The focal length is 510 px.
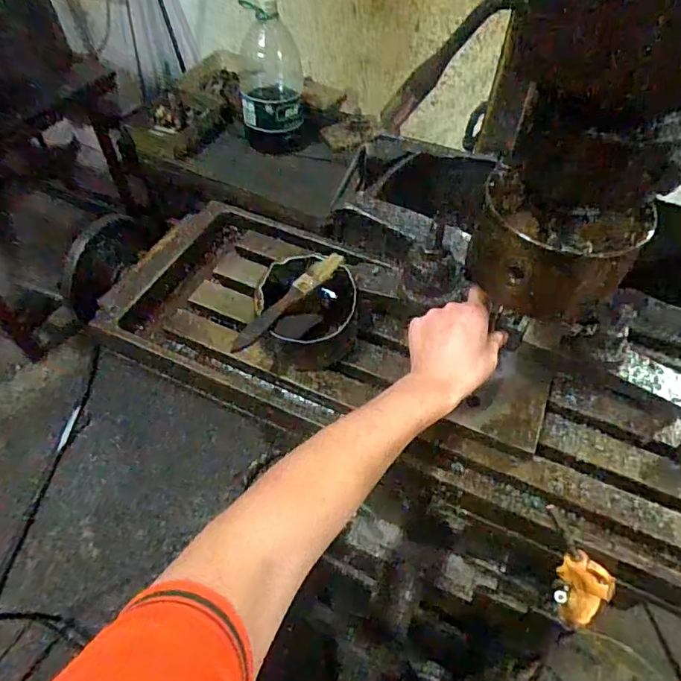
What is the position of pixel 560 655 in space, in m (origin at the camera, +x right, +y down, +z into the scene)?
(0.422, 0.604, 0.969)

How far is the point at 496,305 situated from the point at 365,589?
352 millimetres

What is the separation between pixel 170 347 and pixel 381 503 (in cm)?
30.2

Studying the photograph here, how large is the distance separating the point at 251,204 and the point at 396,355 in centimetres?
66.1

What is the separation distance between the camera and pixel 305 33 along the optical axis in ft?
5.33

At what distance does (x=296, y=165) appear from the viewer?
4.979 ft

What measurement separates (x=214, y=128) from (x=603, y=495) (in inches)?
58.26

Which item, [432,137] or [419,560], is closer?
[419,560]

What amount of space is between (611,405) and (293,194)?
1.24 metres

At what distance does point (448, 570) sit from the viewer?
0.57 meters

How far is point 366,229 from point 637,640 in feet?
3.70

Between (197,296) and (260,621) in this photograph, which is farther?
(197,296)

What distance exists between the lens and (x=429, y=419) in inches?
16.15

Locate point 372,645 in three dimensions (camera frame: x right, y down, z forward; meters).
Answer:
(0.035, 0.333, 0.552)

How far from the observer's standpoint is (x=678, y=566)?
16.99 inches

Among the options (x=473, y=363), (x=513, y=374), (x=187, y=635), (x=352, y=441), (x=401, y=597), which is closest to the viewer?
(x=187, y=635)

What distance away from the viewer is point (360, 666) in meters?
0.55

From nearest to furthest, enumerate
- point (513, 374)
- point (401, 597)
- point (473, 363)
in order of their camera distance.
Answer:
point (473, 363) → point (513, 374) → point (401, 597)

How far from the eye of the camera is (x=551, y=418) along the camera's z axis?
19.37 inches

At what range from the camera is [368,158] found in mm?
789

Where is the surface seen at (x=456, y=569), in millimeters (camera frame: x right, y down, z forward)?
(130, 256, 565)

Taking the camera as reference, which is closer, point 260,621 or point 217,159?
point 260,621

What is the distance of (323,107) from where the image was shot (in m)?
1.48
